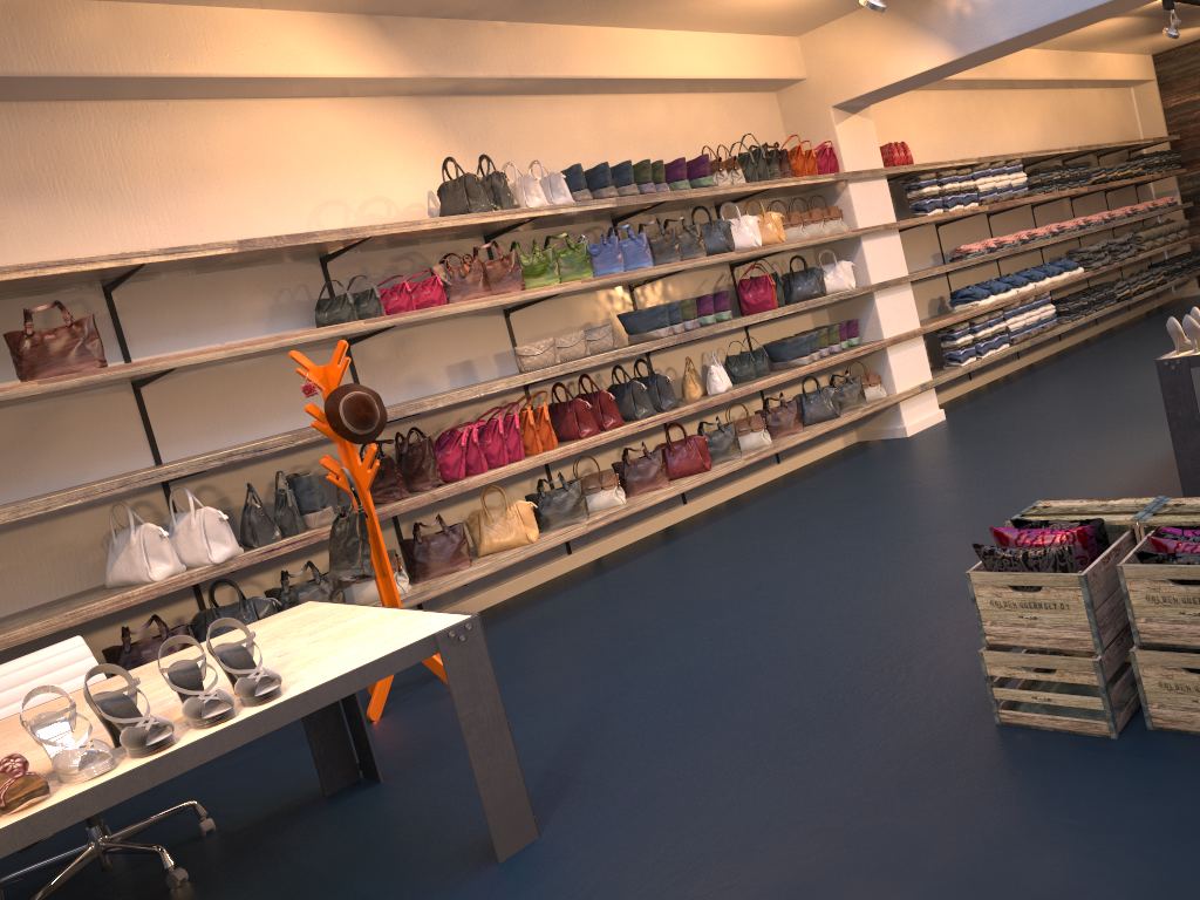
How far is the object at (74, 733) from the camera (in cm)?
251.0
